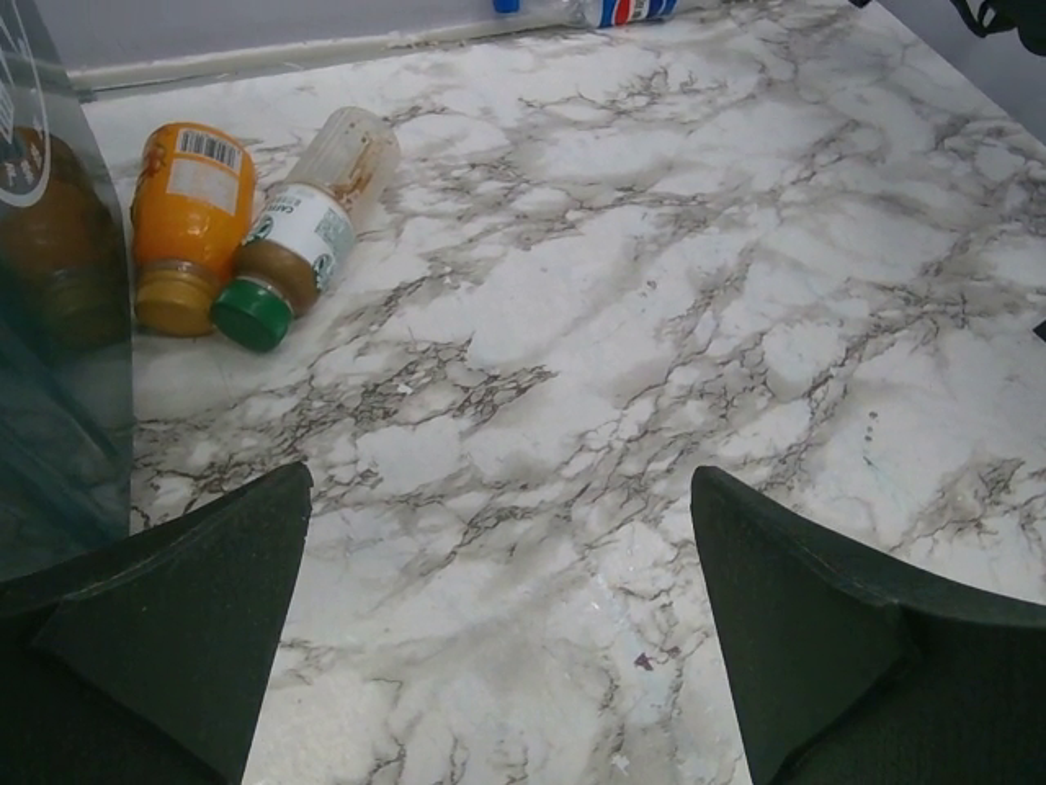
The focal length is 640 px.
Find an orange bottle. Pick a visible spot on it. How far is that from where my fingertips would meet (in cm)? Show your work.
Where the fingertips would meet: pixel (499, 481), depth ≈ 14.9 cm
Orange bottle: pixel (193, 195), depth ≈ 35.1 cm
Forward = object depth - fingertip depth = 35.1 - 14.9 = 20.2 cm
Right of the fingertips ≈ -17.8 cm
Down from the fingertips ≈ -13.2 cm
Straight-line distance = sqrt(forward^2 + right^2 + down^2) = sqrt(20.2^2 + (-17.8)^2 + (-13.2)^2) = 30.0 cm
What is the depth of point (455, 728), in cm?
29.1
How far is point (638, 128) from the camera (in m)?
0.525
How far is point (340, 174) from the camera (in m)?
0.386
